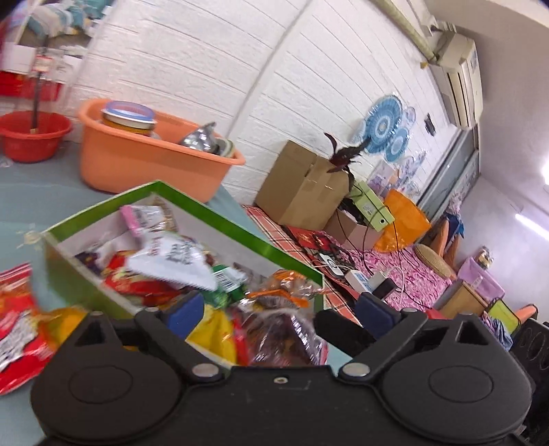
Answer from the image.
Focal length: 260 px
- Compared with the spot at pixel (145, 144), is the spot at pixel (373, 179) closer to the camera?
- no
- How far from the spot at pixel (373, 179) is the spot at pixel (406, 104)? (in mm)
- 457 mm
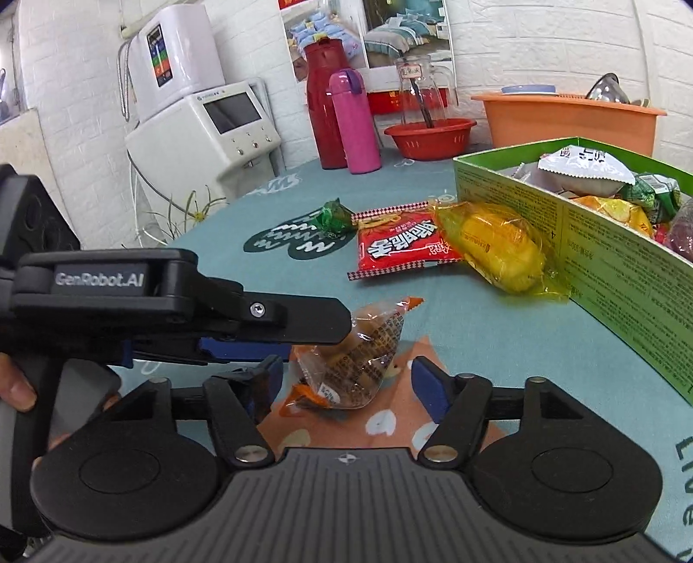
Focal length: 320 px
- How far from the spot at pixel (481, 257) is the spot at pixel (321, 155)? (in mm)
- 571 mm
